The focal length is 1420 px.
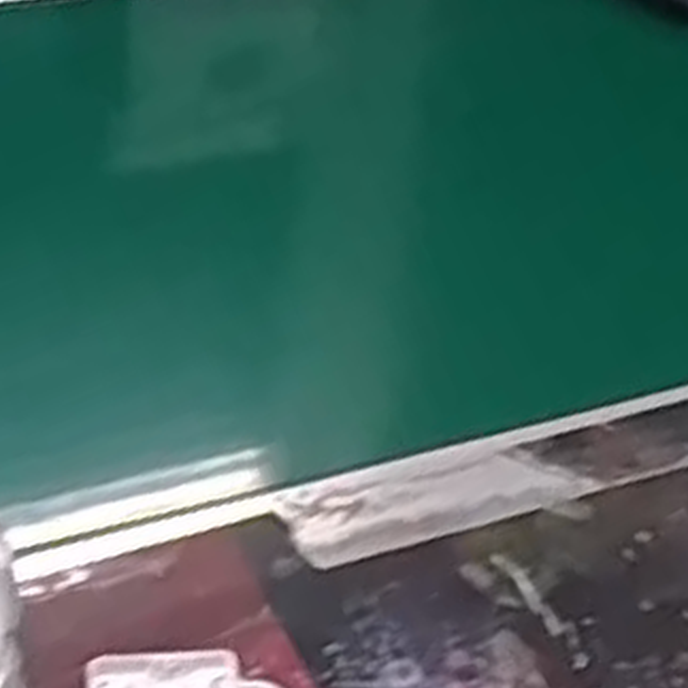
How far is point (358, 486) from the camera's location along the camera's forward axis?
489mm

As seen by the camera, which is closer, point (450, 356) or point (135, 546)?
point (135, 546)

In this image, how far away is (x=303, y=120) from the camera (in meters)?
0.95

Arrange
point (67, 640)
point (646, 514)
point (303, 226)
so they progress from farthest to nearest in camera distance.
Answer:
point (303, 226) → point (646, 514) → point (67, 640)

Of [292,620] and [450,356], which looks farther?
[450,356]

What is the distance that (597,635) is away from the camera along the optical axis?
17.52 inches

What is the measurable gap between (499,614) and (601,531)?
5.5 cm

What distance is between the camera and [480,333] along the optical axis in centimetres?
99.5

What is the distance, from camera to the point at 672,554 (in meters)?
0.47

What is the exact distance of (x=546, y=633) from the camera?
0.45 meters

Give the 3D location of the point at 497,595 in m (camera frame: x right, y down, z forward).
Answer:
(0.049, 0.080, 0.455)

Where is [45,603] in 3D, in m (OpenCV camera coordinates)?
(-0.092, 0.080, 0.432)

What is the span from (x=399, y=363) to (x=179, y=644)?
617 mm

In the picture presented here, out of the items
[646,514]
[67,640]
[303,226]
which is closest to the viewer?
[67,640]

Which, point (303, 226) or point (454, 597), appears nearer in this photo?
point (454, 597)

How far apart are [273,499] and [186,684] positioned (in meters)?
0.09

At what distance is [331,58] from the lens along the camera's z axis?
94.0 cm

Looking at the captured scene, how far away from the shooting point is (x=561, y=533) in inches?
18.96

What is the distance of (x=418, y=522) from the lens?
476mm

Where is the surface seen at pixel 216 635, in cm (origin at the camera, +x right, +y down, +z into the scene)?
(-3.9, 8.9, 42.8)

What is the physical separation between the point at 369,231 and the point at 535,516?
54.4 centimetres

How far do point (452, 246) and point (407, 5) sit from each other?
16.6 centimetres

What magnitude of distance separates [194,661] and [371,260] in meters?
0.63
